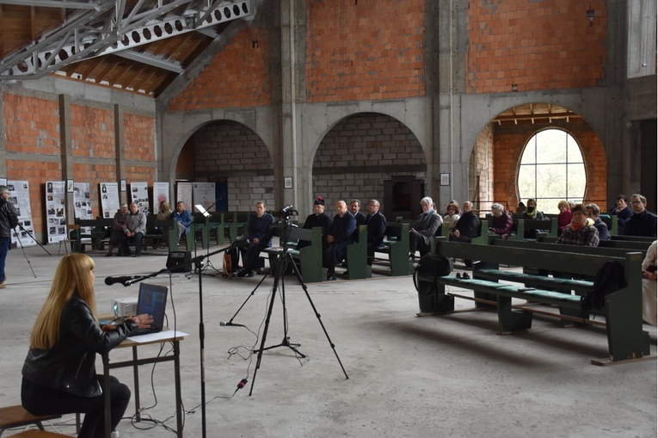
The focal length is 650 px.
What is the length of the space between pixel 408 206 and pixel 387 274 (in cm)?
1082

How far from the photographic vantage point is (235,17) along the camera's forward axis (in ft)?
60.6

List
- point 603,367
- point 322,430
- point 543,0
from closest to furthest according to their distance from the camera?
point 322,430 → point 603,367 → point 543,0

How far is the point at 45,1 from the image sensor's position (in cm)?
1295

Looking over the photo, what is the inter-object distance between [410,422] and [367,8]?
51.8 ft

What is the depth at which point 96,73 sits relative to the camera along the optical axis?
17.9 m

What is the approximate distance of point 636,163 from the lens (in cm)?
1593

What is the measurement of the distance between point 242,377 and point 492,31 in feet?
47.8

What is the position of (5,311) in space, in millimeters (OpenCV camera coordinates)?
(-3923, 1116, 7867)

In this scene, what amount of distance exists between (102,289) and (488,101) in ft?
38.5

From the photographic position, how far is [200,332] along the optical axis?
12.0 feet

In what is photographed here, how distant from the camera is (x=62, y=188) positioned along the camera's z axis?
55.7ft

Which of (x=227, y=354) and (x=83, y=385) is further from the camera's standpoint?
(x=227, y=354)

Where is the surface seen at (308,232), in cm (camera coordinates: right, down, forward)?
(-32, 21, 995)

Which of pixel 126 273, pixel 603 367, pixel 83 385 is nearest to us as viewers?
pixel 83 385

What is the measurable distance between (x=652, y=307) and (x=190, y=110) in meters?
16.3

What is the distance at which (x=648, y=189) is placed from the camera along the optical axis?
52.3ft

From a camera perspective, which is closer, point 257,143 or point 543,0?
point 543,0

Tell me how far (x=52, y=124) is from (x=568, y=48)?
13.5m

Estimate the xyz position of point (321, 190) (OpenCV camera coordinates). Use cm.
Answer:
(-27, -98, 2239)

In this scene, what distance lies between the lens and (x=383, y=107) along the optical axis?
59.6 ft

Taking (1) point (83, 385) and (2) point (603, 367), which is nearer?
(1) point (83, 385)

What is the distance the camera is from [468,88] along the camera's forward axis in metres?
17.4
